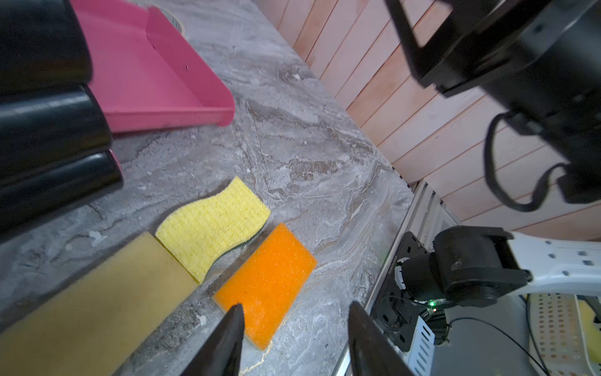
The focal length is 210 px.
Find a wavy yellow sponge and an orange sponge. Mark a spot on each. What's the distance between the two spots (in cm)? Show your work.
Wavy yellow sponge: at (211, 224), depth ≈ 22.7 cm
Orange sponge: at (267, 280), depth ≈ 23.3 cm
Gap in the image plane ≈ 8.3 cm
Depth gap = 23.3 - 22.7 = 0.6 cm
Straight-line distance = sqrt(gap in the image plane^2 + depth gap^2) = sqrt(8.3^2 + 0.6^2) = 8.3 cm
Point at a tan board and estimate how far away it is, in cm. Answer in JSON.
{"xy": [91, 292], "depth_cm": 16.4}
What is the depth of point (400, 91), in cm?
50.9
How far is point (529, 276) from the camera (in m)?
0.235
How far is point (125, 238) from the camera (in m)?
0.205
